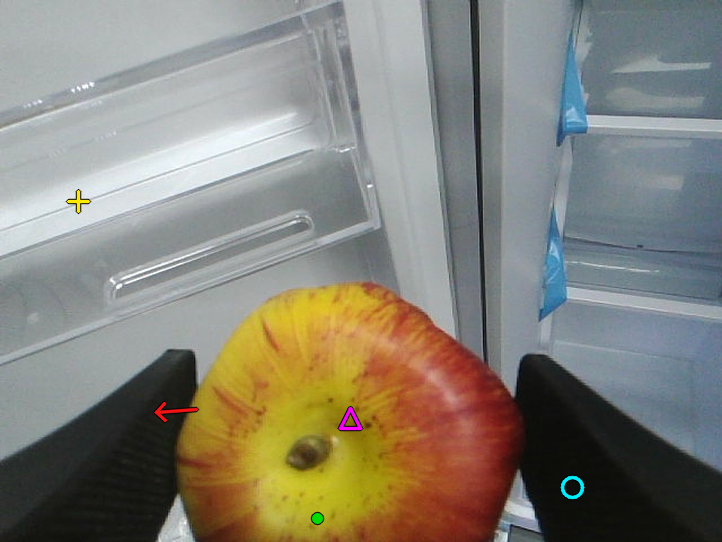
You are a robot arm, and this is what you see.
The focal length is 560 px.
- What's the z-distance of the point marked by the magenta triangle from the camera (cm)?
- 9.5 centimetres
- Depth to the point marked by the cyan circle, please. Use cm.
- 9.4 centimetres
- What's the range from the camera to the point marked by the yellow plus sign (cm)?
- 24.0 centimetres
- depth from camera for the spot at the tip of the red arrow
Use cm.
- 9.4 centimetres
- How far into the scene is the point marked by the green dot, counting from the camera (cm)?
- 8.8 centimetres
